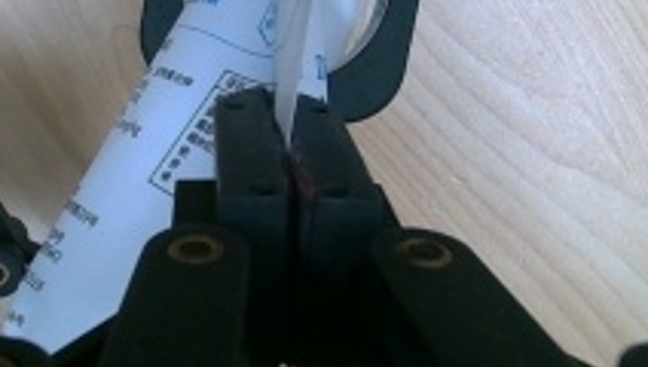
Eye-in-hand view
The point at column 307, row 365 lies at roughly 9 cm from the camera.
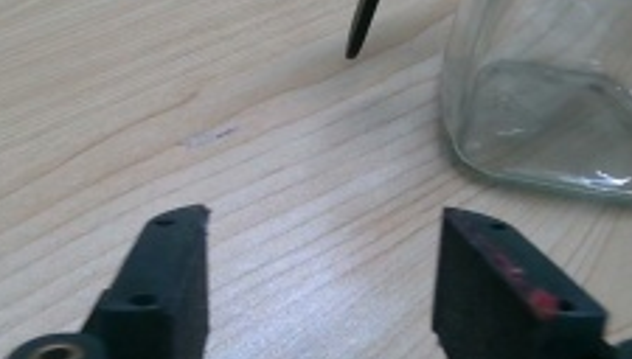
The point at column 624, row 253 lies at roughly 17 cm from the camera.
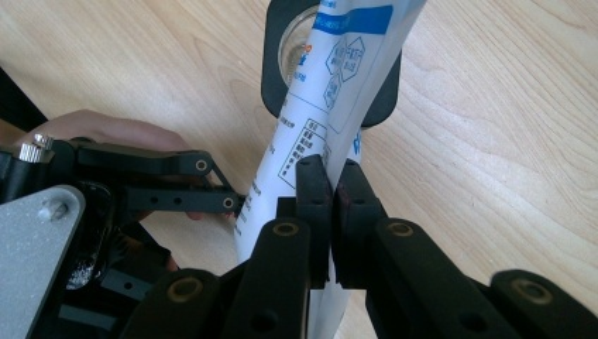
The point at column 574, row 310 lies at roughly 5 cm from the camera.
